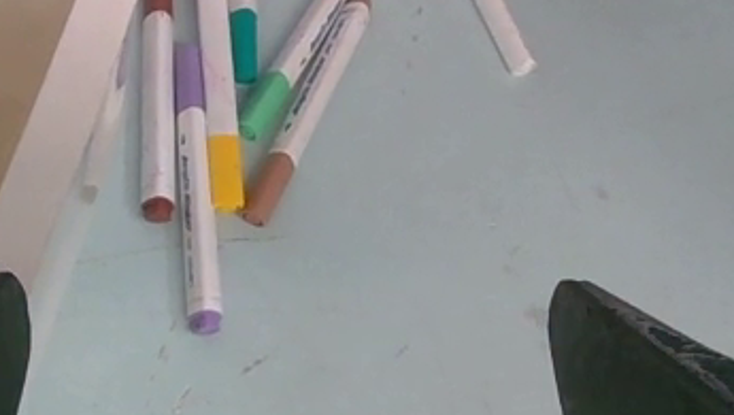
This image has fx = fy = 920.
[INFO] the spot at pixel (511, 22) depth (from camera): 44 centimeters
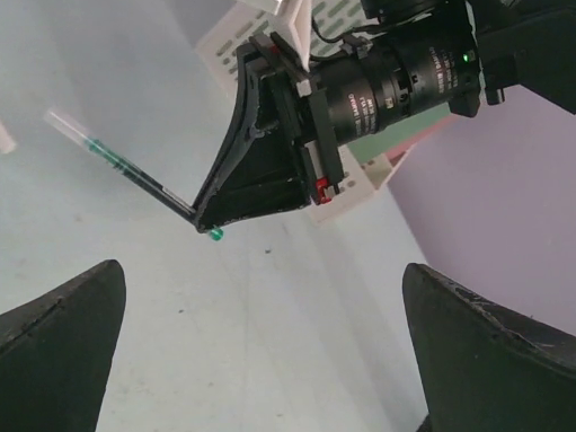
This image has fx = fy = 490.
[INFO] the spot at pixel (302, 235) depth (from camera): 56 centimeters
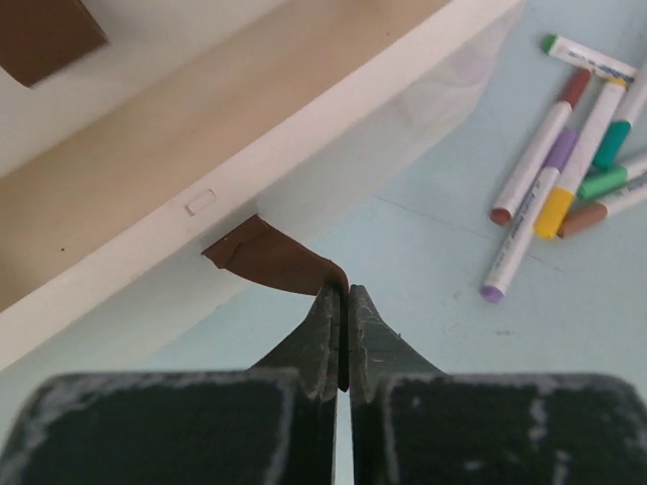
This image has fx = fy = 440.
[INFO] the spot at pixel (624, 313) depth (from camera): 24 centimeters
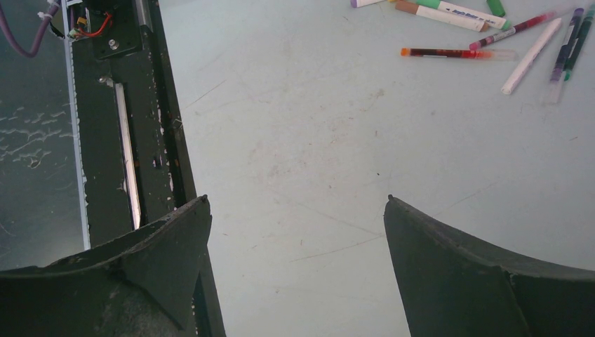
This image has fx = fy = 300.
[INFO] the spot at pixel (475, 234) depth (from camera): 35 centimeters
